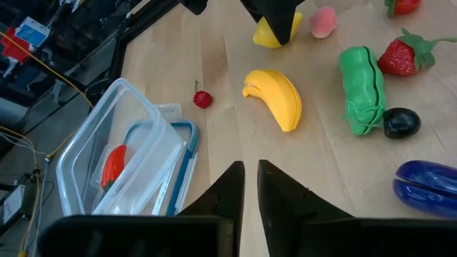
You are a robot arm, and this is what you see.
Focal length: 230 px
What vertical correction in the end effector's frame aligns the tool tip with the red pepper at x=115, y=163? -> Down by 111 millimetres
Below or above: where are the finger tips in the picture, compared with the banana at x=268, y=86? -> Below
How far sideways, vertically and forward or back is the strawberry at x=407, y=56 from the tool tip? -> Right by 135 millimetres; up by 49 millimetres; forward by 102 millimetres
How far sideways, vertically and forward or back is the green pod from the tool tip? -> Right by 105 millimetres; up by 33 millimetres; forward by 110 millimetres
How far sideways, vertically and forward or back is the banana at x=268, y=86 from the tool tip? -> Right by 30 millimetres; up by 16 millimetres; forward by 153 millimetres
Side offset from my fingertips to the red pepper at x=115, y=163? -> Left by 186 millimetres
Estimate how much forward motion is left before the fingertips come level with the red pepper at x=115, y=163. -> 215 millimetres
